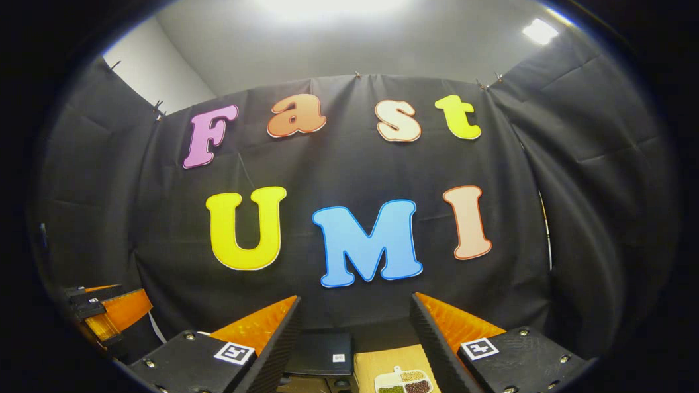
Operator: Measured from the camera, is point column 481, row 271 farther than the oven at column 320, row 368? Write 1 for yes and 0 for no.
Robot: 1
